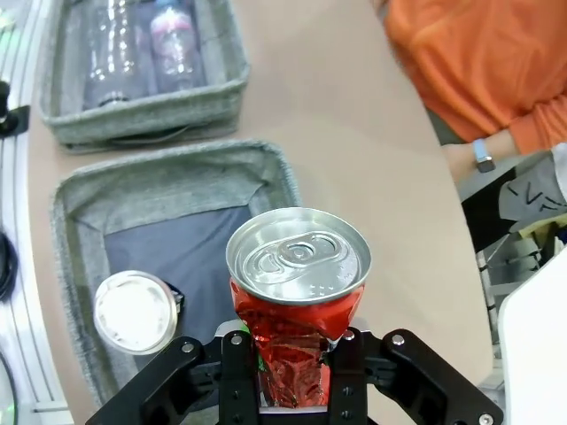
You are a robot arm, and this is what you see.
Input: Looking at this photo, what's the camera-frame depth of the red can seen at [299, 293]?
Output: 10cm
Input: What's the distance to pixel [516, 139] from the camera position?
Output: 45cm
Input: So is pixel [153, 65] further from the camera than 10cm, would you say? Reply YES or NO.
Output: YES
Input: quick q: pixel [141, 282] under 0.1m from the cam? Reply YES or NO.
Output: NO
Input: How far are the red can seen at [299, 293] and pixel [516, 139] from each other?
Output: 56cm
